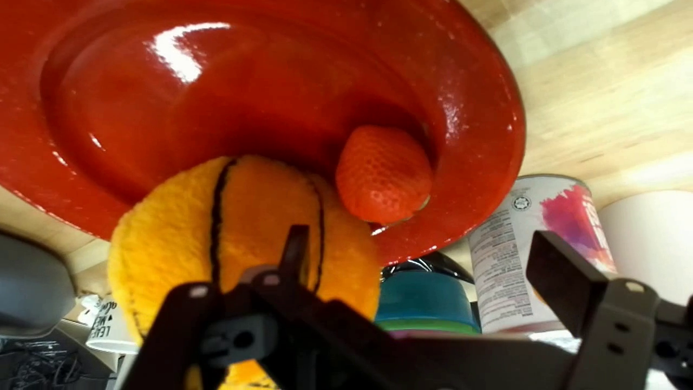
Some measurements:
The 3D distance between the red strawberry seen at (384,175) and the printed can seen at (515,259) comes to 9.1 cm.
